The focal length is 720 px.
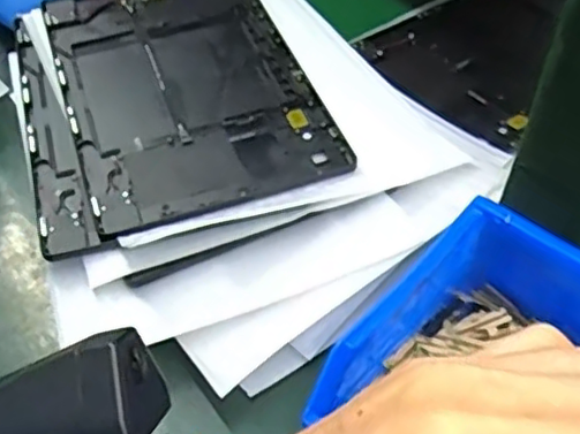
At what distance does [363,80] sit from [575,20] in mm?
187

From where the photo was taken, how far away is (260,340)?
36.9cm

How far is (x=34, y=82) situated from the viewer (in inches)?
19.01

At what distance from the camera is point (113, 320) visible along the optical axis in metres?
0.389

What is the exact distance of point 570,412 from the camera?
17.4cm

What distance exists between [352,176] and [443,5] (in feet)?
0.886

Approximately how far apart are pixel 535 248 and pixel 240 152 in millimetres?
173

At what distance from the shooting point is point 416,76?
568 millimetres

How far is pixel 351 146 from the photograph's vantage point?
0.435 metres

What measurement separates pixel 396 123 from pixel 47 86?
0.231 meters

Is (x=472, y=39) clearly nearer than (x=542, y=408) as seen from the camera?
No

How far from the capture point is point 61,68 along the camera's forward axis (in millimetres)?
482

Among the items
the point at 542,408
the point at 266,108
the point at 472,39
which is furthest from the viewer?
the point at 472,39

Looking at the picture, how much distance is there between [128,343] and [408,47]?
45.1cm

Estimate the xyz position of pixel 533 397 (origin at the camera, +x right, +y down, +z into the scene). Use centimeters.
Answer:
(5.6, 4.2, 17.8)

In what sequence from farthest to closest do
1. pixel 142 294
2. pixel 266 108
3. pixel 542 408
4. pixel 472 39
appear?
pixel 472 39
pixel 266 108
pixel 142 294
pixel 542 408

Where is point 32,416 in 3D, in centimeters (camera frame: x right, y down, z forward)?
(-7.0, 5.5, 19.3)

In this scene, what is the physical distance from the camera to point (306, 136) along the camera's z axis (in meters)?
0.445

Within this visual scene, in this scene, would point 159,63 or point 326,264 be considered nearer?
point 326,264

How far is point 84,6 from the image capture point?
524mm

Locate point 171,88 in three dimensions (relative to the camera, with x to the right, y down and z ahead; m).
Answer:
(-0.079, -0.086, 0.471)

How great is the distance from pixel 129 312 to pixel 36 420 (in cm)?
19.8

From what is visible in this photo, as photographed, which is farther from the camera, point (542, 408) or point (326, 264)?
point (326, 264)
